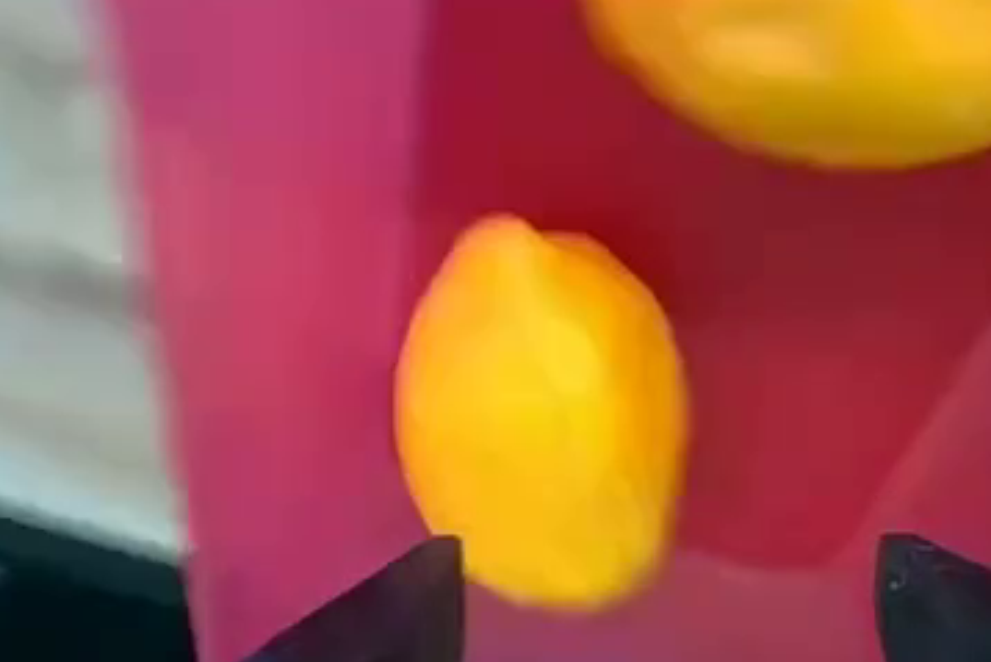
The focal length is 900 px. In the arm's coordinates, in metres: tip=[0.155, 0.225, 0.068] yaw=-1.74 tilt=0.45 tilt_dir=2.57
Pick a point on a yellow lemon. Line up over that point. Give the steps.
Yellow lemon: at (541, 372)
Where the gripper would land: (736, 254)
Error right in the picture ≈ -0.025 m
Error up in the picture ≈ 0.007 m (measured in the arm's xy plane; from this camera angle, the point appears below the landing spot)
Picture right, in the arm's axes = (cos(yaw), sin(yaw)) = (cos(-1.74), sin(-1.74)) = (-0.168, -0.986)
Picture up, in the arm's axes = (-sin(yaw), cos(yaw)) = (0.986, -0.168)
Move = error right × picture right + error up × picture up = -0.025 × (-0.168, -0.986) + 0.007 × (0.986, -0.168) = (0.011, 0.023) m
Target = tip + move = (0.155, 0.225) + (0.011, 0.023) = (0.166, 0.248) m
Distance to move = √(0.011² + 0.023²) = 0.025 m
Lined up before moving (within 0.02 m)? 0.025 ≥ 0.02, so no
